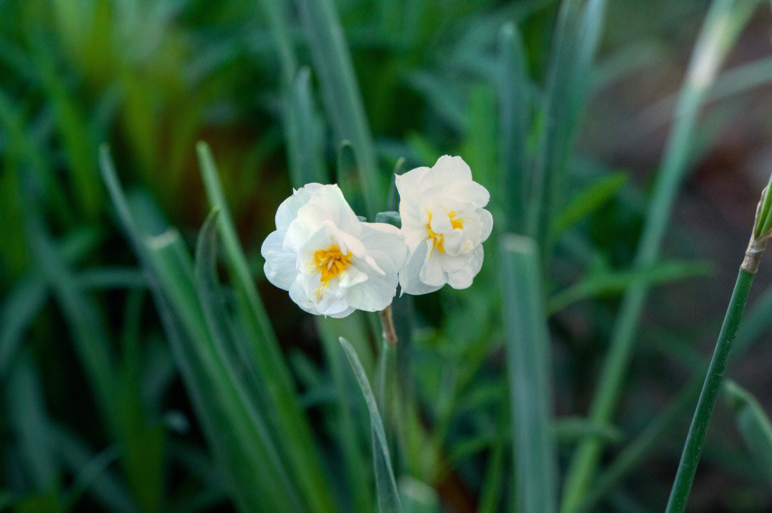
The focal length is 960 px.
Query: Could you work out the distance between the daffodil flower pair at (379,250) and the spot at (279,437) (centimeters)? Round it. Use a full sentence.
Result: The segment joining the daffodil flower pair at (379,250) and the spot at (279,437) has a length of 21 centimeters.
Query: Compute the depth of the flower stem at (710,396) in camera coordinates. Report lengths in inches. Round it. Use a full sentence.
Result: From where the picture was taken, the flower stem at (710,396) is about 13 inches away.
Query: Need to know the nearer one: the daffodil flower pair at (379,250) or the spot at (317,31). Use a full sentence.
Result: The daffodil flower pair at (379,250) and the spot at (317,31) differ in depth, and the closer of them is the daffodil flower pair at (379,250).
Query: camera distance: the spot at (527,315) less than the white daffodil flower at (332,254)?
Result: nope
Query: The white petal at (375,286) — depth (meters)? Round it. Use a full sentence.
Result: The white petal at (375,286) is at a depth of 0.30 meters.
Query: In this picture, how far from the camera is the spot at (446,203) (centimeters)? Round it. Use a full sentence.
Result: The distance between the lens and the spot at (446,203) is 31 centimeters.
